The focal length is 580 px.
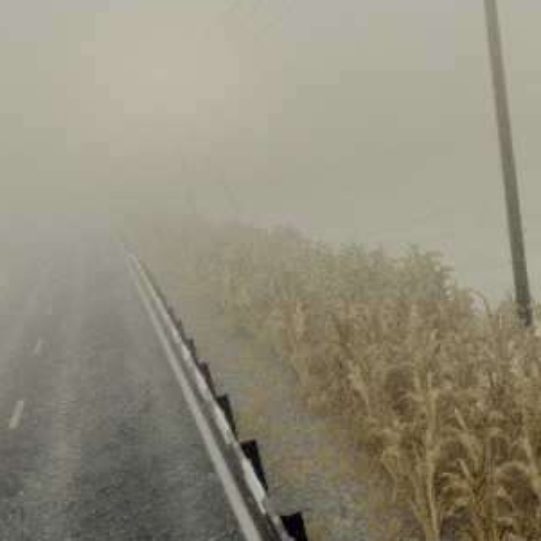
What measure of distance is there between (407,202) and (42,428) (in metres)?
30.5

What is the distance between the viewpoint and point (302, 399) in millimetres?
12028

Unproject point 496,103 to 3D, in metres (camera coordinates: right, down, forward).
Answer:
(4.57, -3.36, 10.75)

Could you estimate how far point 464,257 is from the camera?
70.0ft

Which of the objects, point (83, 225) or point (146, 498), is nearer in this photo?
point (146, 498)

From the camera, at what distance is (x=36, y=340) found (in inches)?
839

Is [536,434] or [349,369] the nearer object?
[536,434]

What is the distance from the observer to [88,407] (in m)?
14.1

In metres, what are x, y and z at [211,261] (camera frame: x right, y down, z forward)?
(-1.99, -0.46, 21.05)

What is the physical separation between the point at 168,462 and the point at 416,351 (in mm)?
4708

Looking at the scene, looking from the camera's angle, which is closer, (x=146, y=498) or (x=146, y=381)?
(x=146, y=498)

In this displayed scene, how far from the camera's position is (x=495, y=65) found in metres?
10.6

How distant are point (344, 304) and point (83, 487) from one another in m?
5.61

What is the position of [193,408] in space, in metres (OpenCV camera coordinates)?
(-1.51, 2.76, 12.82)

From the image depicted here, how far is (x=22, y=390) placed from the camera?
1640 cm

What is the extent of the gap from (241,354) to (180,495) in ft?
19.1

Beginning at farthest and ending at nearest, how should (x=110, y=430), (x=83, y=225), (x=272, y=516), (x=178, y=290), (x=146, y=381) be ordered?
(x=83, y=225) → (x=178, y=290) → (x=146, y=381) → (x=110, y=430) → (x=272, y=516)

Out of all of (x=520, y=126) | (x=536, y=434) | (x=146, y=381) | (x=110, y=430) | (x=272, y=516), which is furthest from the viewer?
(x=520, y=126)

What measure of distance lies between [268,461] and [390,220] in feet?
82.4
